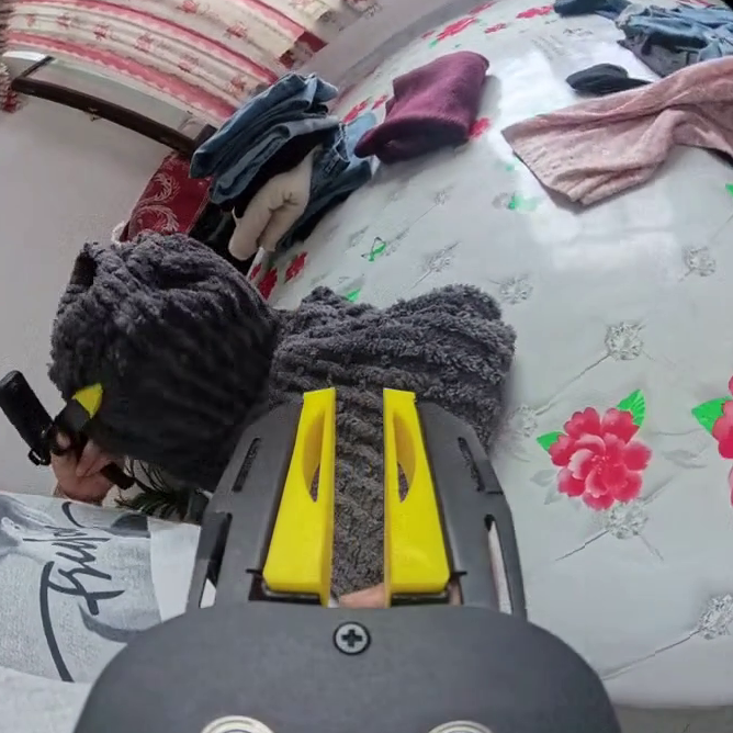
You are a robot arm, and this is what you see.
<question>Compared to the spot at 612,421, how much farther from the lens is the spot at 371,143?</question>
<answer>approx. 32.4 cm</answer>
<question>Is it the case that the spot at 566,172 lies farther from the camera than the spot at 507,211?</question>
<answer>no</answer>
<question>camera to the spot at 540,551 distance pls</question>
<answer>approx. 20.0 cm</answer>
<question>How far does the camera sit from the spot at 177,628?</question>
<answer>approx. 3.6 cm</answer>
